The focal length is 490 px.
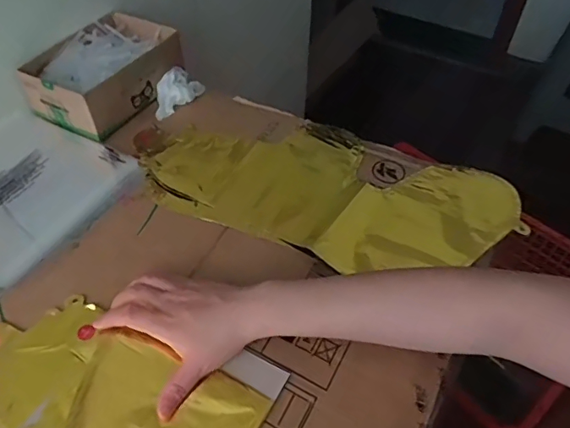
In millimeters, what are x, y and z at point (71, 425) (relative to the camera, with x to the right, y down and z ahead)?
(-170, 168, 384)

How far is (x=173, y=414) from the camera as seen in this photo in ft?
1.301

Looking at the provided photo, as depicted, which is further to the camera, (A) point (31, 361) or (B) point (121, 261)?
(B) point (121, 261)

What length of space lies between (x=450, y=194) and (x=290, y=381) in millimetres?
291

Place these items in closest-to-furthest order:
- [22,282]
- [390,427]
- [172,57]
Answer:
[390,427] < [22,282] < [172,57]

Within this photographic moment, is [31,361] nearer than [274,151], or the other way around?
[31,361]

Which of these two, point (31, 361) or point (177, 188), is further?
point (177, 188)

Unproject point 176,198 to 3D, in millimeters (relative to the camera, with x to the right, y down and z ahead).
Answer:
(-124, -18, 554)

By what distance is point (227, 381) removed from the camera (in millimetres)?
423

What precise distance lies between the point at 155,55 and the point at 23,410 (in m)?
0.456

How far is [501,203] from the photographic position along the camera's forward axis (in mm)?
574

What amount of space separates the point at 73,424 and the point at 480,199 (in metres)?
0.470

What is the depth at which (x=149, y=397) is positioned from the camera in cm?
40.5

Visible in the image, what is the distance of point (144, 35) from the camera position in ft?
2.312

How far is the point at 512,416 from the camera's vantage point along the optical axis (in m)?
0.685

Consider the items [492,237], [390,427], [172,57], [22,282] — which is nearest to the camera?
[390,427]

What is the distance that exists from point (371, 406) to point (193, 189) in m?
0.290

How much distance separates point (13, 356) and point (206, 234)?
8.44 inches

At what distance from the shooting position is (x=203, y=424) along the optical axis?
15.63 inches

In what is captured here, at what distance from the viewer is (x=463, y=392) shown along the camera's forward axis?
69.8cm

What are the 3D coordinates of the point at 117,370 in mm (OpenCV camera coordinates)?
(-142, 133, 413)

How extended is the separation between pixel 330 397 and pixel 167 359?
14.1cm

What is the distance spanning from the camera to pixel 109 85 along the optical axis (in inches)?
23.34
